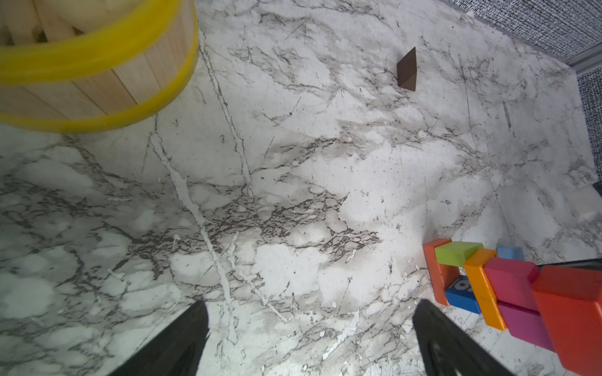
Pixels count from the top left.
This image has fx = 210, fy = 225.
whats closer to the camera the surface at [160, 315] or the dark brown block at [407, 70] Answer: the surface at [160, 315]
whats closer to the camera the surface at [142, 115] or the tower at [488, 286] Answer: the surface at [142, 115]
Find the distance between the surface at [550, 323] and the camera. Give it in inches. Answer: 5.6 in
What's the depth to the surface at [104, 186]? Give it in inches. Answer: 5.5 in
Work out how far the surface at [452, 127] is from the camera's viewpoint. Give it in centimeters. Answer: 28.1 cm
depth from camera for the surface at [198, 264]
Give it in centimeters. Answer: 15.5 cm
